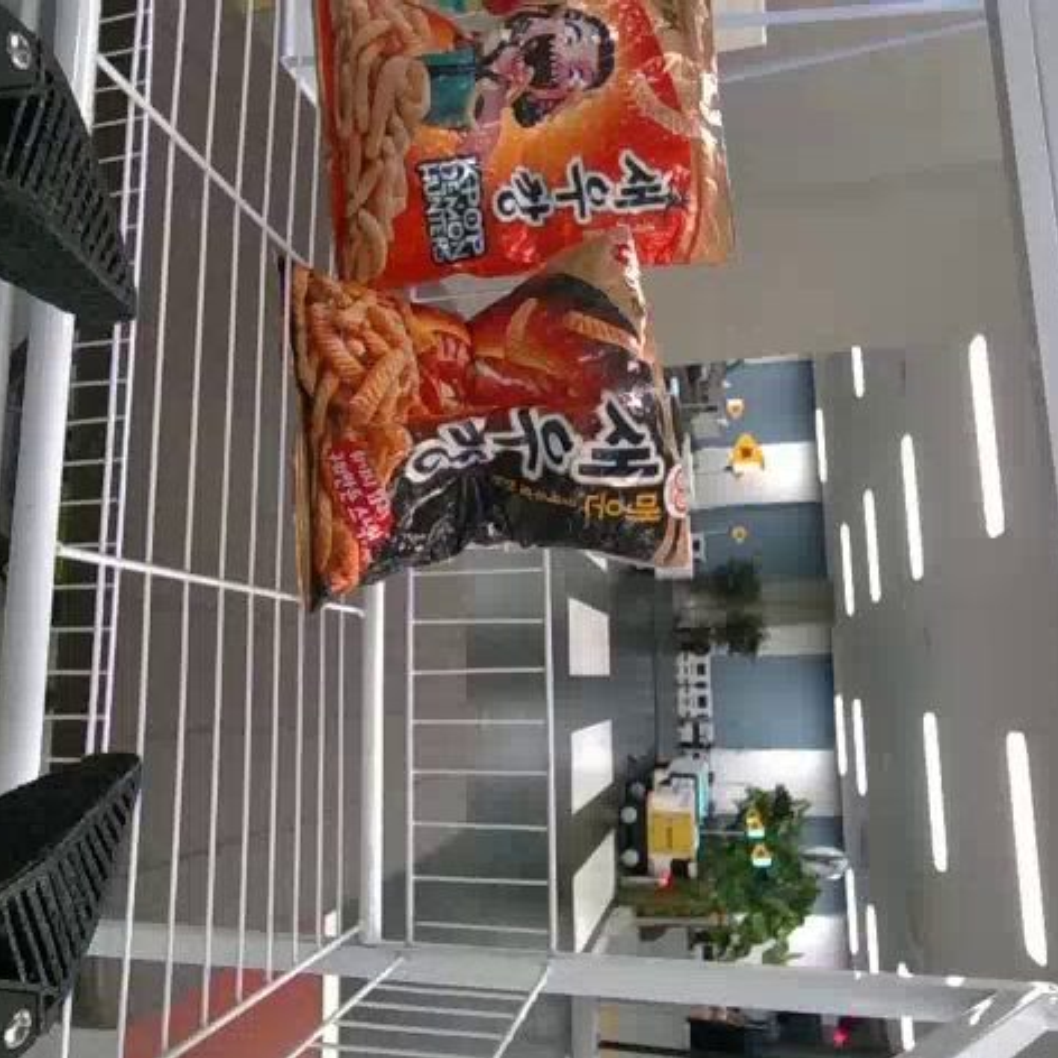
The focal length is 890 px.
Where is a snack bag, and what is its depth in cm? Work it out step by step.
Pixel: (492, 140)
Edge pixels: (328, 146), (717, 115)
Apparent span = sqrt((717 - 328)^2 + (146 - 115)^2) = 390 px
Actual span: about 19.9 cm
Depth = focal length * actual span / apparent span = 890 * 19.9 / 390 = 45.4 cm
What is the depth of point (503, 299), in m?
0.46
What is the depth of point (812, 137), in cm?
147.4
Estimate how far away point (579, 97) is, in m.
0.44
